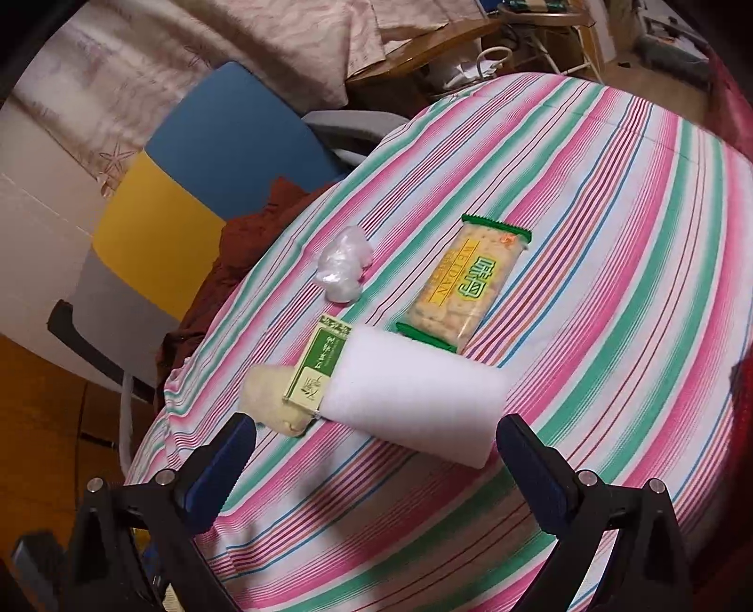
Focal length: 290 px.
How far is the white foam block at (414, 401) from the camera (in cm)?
15.9
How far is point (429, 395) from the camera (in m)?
0.148
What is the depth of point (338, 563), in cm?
16.4
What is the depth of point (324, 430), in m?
0.223
